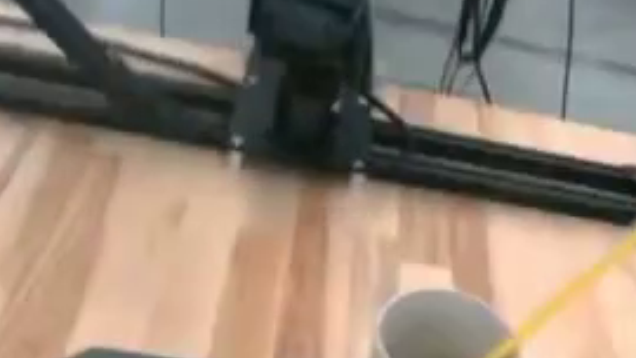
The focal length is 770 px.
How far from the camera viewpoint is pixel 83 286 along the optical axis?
541mm

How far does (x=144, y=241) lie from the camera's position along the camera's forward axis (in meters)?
0.589

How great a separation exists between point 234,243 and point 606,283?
0.316 m

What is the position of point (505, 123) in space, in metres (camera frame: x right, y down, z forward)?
(0.199, -0.058, 0.806)

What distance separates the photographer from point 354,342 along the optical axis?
1.753 feet

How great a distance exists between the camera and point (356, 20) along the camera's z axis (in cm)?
60.7

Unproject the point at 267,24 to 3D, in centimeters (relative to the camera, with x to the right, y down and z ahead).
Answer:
(-3.7, -11.7, 61.8)

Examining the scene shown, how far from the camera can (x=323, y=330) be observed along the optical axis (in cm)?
54.1

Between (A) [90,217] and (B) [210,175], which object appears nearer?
(A) [90,217]

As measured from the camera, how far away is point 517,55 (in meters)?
3.217

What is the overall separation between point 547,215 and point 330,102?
0.742 feet

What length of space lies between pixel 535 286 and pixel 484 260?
0.159ft

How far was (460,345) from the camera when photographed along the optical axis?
43.3 cm

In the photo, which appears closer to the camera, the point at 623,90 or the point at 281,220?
the point at 281,220

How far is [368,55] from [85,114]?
0.251m

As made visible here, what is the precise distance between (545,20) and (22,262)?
336.0 cm

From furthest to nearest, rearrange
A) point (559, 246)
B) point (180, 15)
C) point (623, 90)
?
point (623, 90)
point (180, 15)
point (559, 246)

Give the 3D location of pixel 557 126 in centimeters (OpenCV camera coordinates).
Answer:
(26.0, -5.7, 82.1)

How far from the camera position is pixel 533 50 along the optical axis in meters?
3.286

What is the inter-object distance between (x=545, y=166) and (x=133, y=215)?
389 millimetres

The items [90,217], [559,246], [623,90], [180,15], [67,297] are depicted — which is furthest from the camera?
[623,90]

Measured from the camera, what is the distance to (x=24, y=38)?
0.769 meters

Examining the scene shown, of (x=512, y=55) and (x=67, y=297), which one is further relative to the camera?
(x=512, y=55)
